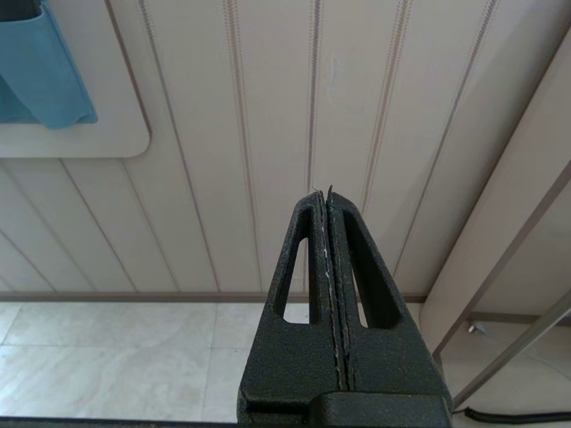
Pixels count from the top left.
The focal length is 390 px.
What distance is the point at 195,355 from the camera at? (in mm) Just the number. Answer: 1061
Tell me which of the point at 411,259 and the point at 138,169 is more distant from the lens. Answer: point at 411,259
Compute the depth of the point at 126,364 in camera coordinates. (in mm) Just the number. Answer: 1047
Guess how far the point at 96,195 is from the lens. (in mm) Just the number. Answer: 847
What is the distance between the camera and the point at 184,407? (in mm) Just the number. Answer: 973
